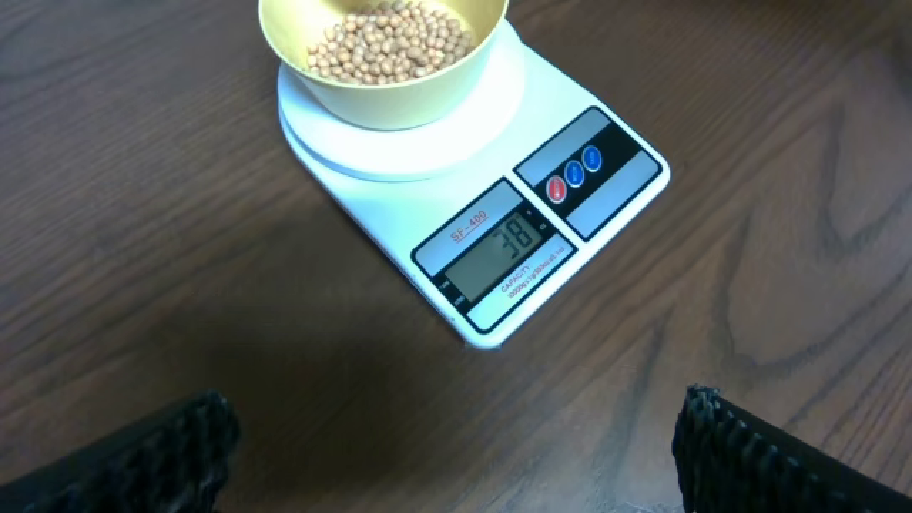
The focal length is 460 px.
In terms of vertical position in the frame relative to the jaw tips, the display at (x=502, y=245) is further up.
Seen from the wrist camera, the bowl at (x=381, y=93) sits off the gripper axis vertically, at 1.9 inches up.
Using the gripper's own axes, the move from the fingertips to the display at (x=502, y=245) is 0.9 inches right, 1.0 inches down and 5.6 inches forward.
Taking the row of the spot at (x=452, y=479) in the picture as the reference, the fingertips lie above it.
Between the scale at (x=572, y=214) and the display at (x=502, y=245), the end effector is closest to the display.
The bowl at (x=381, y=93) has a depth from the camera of 7.9 inches.
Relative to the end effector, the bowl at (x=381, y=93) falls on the left.
